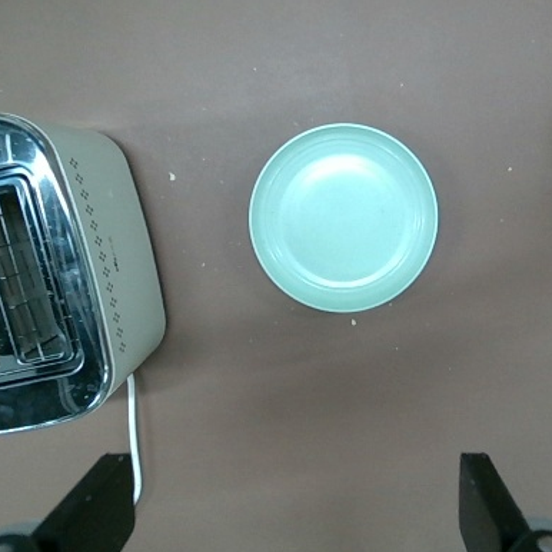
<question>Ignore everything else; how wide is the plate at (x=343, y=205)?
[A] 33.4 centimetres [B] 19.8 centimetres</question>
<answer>B</answer>
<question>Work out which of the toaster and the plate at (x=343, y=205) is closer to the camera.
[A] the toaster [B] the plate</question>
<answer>A</answer>
